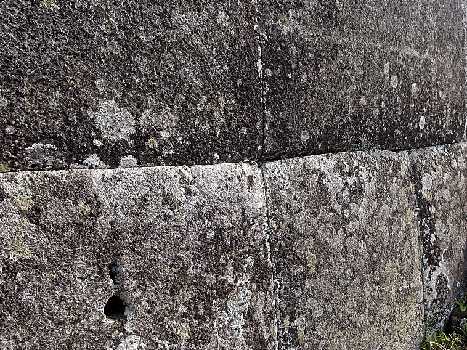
- Is the white lichen patch located at <113, 121> less than 1 m from the camera? Answer in JSON.
- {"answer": false}
- Is the spot at <299, 323> less than 4 m from the camera? Answer in JSON.
- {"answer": true}
- Is the large stone block located at <446, 223> less than 6.9 m from the camera? Answer in JSON.
- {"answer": true}
- Is the spot at <231, 193> less than 1 m from the camera? Answer in JSON.
- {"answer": false}
